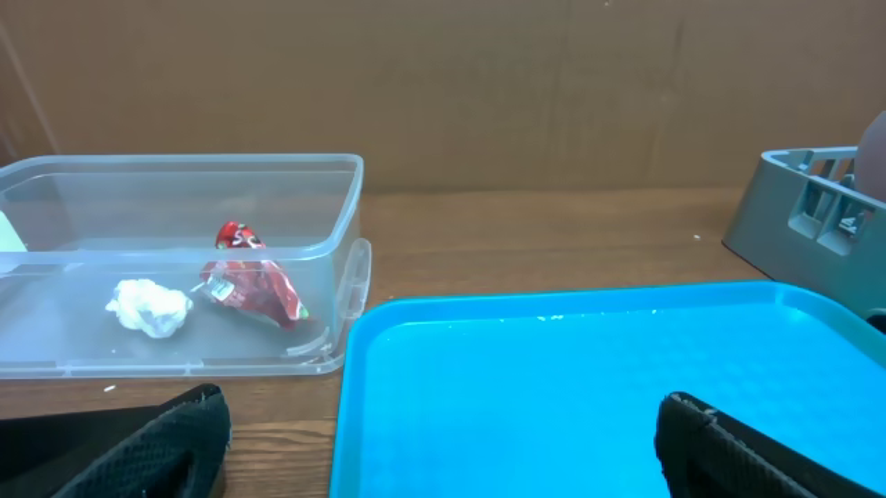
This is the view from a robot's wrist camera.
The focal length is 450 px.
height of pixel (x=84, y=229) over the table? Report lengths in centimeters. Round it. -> It's 3 cm up.
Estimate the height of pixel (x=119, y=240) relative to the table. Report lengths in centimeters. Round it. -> Its height is 2 cm.
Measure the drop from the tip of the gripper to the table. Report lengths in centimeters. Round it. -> I'd estimate 17 cm.
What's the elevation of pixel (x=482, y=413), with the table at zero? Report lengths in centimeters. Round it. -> It's 0 cm up.
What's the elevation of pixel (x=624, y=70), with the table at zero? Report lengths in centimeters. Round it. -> It's 16 cm up.
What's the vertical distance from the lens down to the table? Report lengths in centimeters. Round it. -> It's 25 cm up.
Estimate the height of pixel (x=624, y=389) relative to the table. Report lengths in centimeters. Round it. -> It's 0 cm up.
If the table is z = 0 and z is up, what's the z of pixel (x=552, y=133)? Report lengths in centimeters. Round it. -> Its height is 8 cm.
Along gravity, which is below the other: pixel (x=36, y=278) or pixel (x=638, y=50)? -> Pixel (x=36, y=278) is lower.
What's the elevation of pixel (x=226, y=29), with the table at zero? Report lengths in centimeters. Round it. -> Its height is 20 cm.
